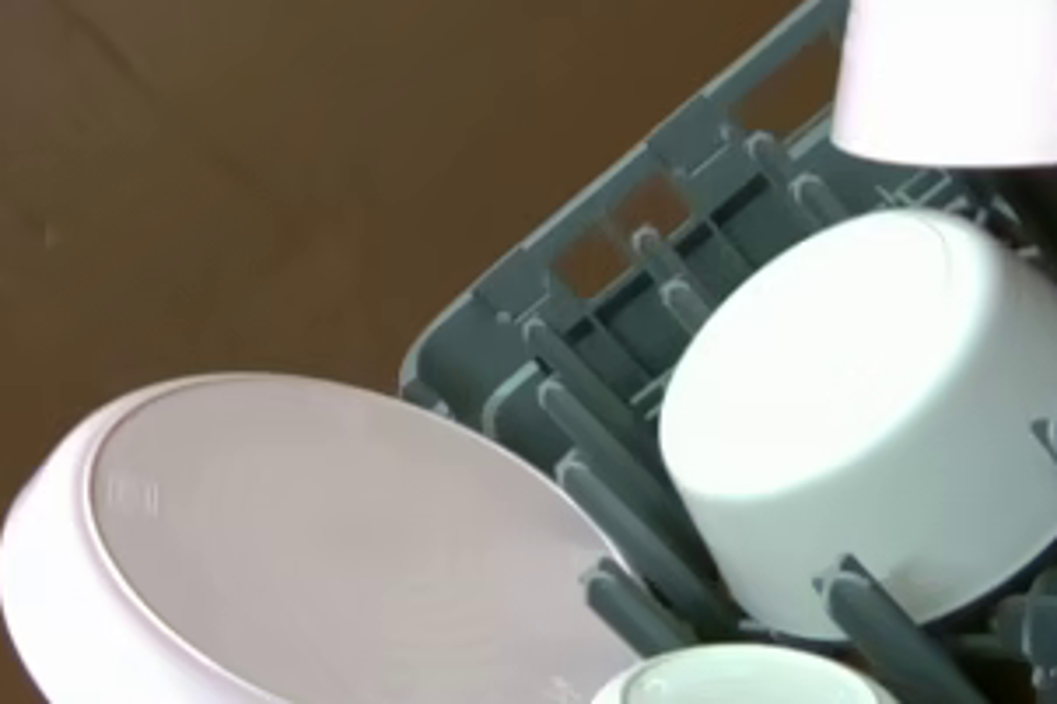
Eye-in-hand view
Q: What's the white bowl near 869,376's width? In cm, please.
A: 10.4 cm
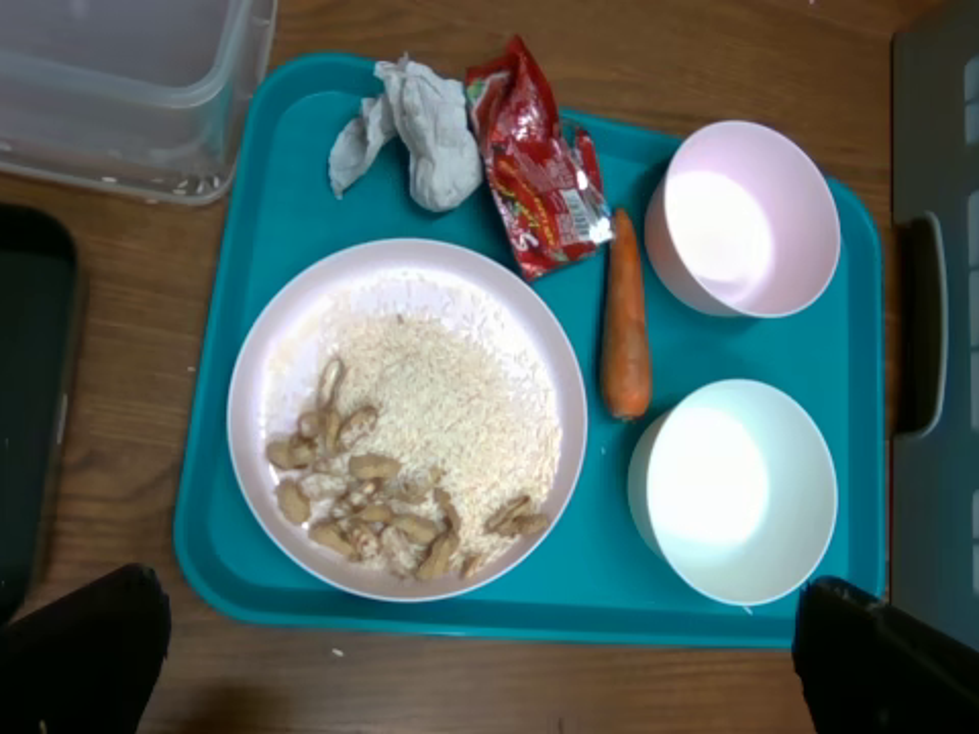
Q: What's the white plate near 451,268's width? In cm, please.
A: 18.4 cm
